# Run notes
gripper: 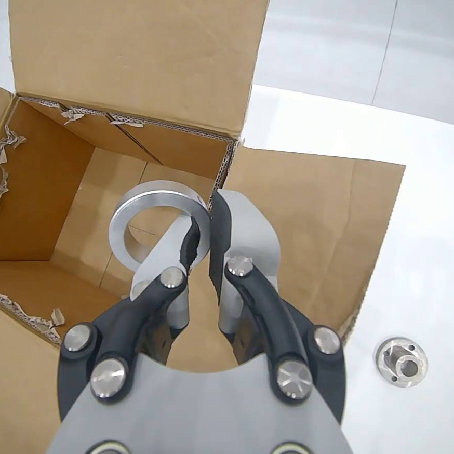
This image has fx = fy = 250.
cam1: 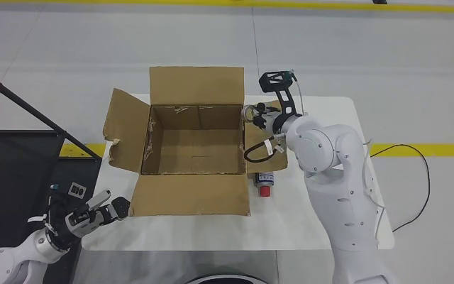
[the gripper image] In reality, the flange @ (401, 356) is sixty millimetres wide.
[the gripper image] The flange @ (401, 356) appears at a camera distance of two hundred eighty-six millimetres.
